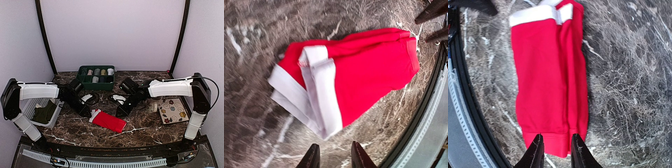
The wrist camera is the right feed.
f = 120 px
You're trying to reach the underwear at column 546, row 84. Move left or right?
left
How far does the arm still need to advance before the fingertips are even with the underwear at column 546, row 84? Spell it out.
sixty-two millimetres
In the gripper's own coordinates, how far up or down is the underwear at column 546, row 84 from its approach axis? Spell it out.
up by twenty-eight millimetres
